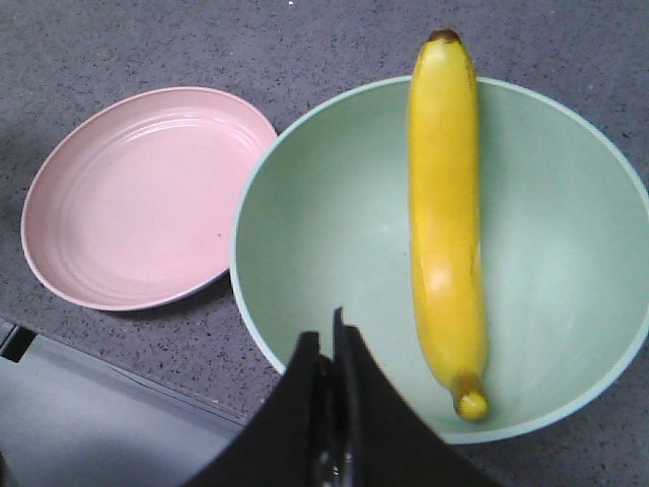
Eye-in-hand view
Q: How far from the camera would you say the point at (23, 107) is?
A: Relative to the camera, the point at (23, 107) sits at a depth of 47.5 centimetres.
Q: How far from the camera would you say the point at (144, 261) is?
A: Relative to the camera, the point at (144, 261) sits at a depth of 36.2 centimetres.
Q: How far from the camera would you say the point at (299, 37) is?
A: Relative to the camera, the point at (299, 37) sits at a depth of 47.1 centimetres.
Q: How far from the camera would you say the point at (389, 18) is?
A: Relative to the camera, the point at (389, 18) sits at a depth of 46.5 centimetres.
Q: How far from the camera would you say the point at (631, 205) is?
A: Relative to the camera, the point at (631, 205) sits at a depth of 23.6 centimetres.
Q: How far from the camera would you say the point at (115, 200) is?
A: Relative to the camera, the point at (115, 200) sits at a depth of 39.4 centimetres.
